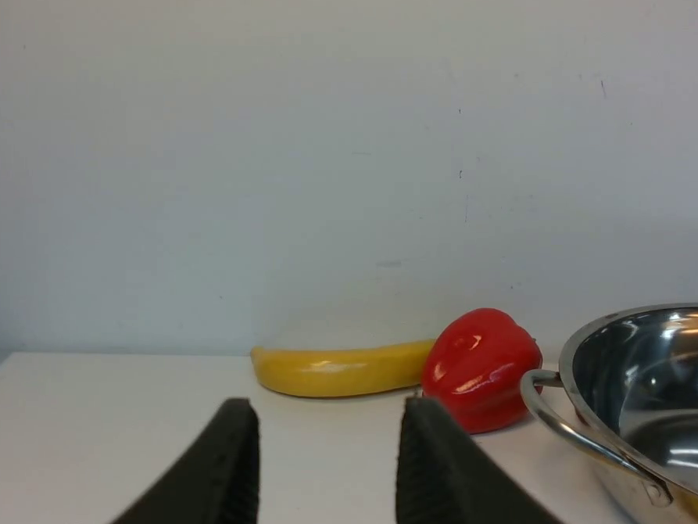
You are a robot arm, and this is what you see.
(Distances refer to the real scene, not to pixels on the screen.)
Straight-line distance, the spot at pixel (388, 52) to the spot at pixel (427, 381): 23.8 cm.
As for the spot at pixel (76, 481) and the spot at pixel (158, 115), the farther away is the spot at pixel (158, 115).
Relative to the camera, the spot at pixel (405, 389) sits at a depth of 56.6 cm.
The camera sees the spot at pixel (427, 381) at a depth of 50.2 cm.
The real-world distance between the spot at pixel (76, 481) and the spot at pixel (158, 115) is approximately 26.7 cm.
In the real scene, the spot at pixel (425, 167) and the spot at pixel (257, 61) are separated by 14.9 cm, point to point.
